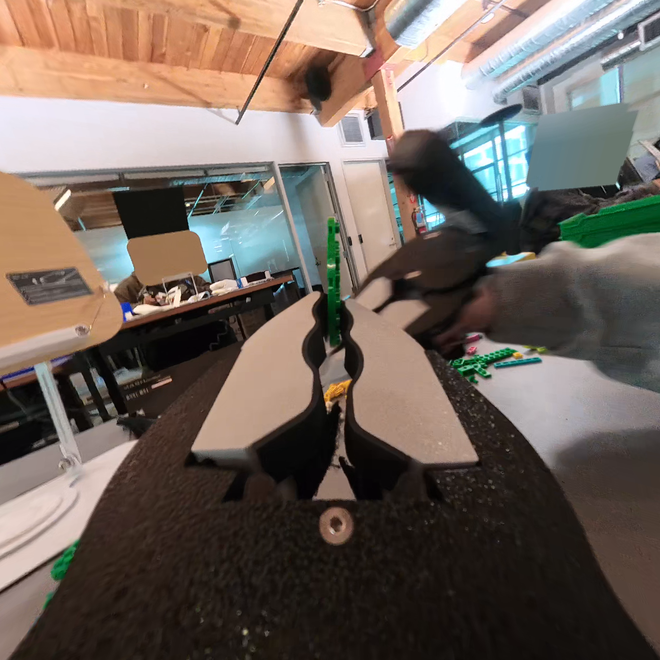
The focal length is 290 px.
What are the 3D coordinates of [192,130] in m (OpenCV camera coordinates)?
(-1.640, -2.416, 3.470)

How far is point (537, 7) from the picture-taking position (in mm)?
3777

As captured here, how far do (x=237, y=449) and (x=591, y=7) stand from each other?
5540mm

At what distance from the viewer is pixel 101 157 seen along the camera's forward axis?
303.9 centimetres

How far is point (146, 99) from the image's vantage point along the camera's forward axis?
3149 mm

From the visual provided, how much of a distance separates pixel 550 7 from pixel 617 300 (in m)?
5.351

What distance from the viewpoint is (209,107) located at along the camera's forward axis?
11.560 feet

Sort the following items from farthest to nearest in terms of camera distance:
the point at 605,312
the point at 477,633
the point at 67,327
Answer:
the point at 67,327 > the point at 605,312 > the point at 477,633

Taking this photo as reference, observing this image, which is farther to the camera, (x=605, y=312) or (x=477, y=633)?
(x=605, y=312)

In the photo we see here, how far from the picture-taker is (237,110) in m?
3.732

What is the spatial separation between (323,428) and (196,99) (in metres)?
4.482

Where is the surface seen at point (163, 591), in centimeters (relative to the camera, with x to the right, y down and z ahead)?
(-2.4, 3.8, 4.3)

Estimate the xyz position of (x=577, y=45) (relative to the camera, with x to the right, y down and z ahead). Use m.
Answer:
(3.248, -3.718, 3.656)

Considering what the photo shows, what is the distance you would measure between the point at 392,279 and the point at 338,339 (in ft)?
0.396

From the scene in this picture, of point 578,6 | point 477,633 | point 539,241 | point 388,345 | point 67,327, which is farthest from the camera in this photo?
point 578,6

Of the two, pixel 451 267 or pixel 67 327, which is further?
pixel 67 327

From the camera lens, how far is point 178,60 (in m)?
3.205

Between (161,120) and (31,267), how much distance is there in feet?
13.388

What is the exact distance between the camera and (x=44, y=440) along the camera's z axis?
1441 millimetres

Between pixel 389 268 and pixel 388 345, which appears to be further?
pixel 389 268

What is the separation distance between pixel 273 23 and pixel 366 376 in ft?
12.700

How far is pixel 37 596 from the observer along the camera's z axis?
21.1cm

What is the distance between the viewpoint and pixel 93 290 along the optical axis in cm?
37.9
